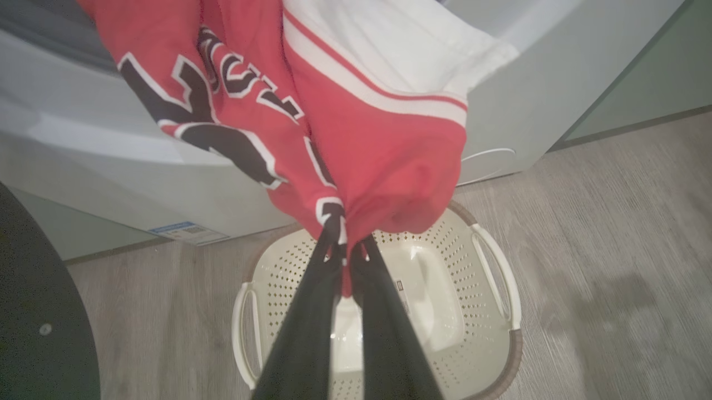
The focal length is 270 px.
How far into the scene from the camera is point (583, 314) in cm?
40.8

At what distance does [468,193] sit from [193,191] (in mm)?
437

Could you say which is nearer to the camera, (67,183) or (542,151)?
(67,183)

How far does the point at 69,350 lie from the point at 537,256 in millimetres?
589

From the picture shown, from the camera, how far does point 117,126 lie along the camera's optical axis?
22.3 centimetres

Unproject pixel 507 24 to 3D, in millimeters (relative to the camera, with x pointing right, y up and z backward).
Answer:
(112, 137, -196)

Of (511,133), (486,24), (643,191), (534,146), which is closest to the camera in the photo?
(486,24)

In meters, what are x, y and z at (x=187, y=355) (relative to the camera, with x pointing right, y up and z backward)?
(-0.312, -0.269, -0.493)

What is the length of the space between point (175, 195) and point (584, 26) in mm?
416

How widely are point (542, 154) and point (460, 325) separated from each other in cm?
28.8

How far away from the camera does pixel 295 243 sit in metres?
0.405

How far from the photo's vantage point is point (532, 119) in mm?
307

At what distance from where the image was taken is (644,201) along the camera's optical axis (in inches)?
17.59

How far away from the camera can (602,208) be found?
45.5 cm

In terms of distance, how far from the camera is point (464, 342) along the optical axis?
379 millimetres

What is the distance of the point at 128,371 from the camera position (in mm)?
501

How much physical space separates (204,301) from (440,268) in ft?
1.460

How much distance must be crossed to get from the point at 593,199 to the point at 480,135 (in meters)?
0.312

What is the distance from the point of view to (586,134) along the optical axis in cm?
40.0

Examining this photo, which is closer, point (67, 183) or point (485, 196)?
point (67, 183)

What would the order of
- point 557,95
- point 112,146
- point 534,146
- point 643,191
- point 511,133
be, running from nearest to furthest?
point 112,146 → point 557,95 → point 511,133 → point 534,146 → point 643,191

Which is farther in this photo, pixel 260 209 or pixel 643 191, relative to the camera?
pixel 643 191

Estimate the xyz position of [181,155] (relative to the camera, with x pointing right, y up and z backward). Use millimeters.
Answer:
(-170, 54, -263)
